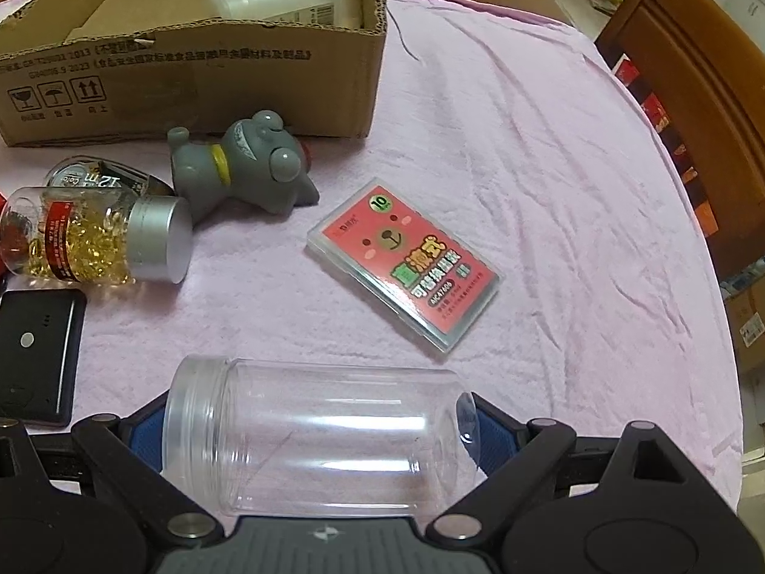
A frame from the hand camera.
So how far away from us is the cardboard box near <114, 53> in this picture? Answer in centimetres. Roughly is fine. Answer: Looks like 19 centimetres.
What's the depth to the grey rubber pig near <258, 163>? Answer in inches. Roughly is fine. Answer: Looks like 8 inches.
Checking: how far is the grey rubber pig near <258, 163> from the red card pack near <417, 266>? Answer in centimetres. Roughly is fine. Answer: Looks like 9 centimetres.
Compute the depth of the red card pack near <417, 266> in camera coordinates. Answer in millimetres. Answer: Somewhere near 207 millimetres.
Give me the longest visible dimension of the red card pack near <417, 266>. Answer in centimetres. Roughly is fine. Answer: I make the red card pack near <417, 266> about 8 centimetres.
